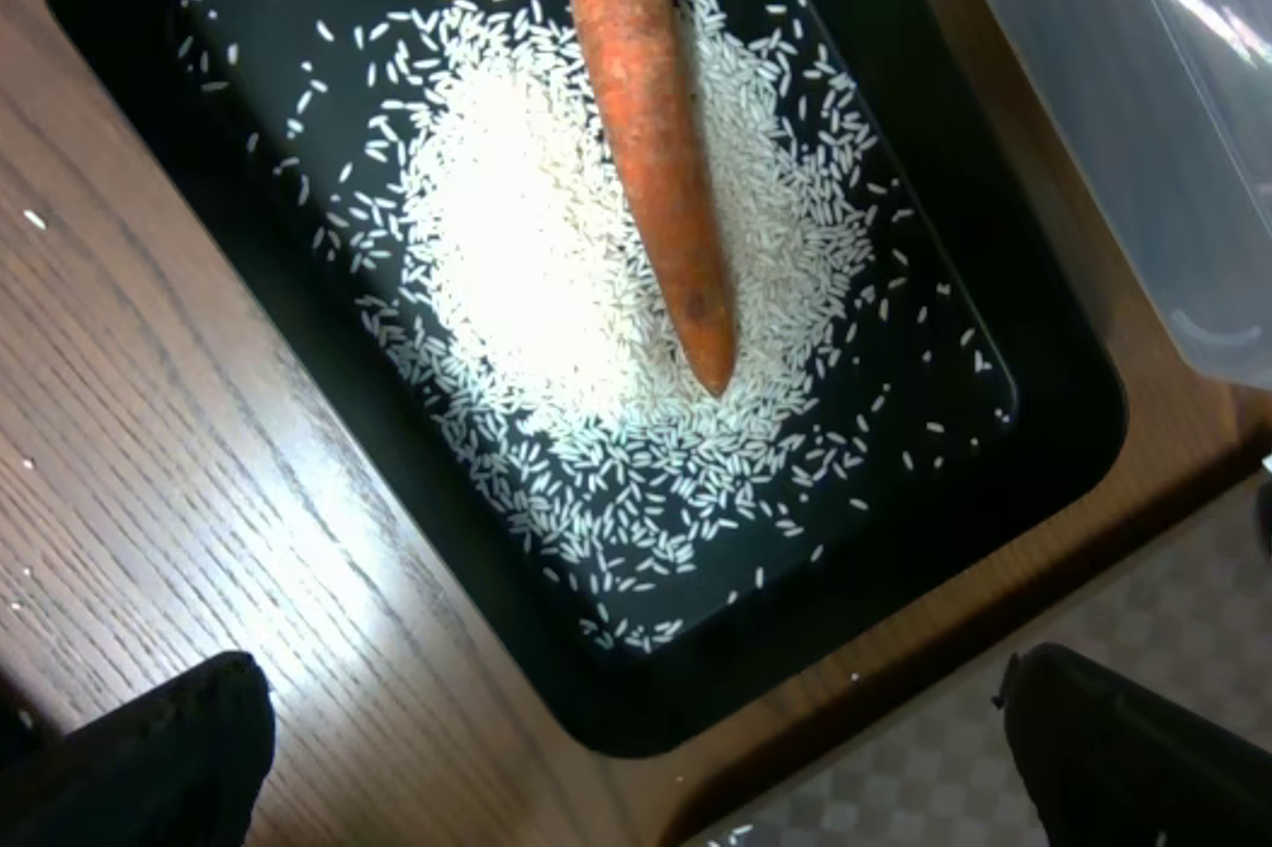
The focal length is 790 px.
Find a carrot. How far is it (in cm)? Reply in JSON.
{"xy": [623, 18], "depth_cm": 20.4}
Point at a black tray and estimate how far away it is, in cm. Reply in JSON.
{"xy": [636, 701], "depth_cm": 25.1}
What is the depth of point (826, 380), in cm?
25.1
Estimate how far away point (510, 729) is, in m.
0.268
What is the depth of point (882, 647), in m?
0.272
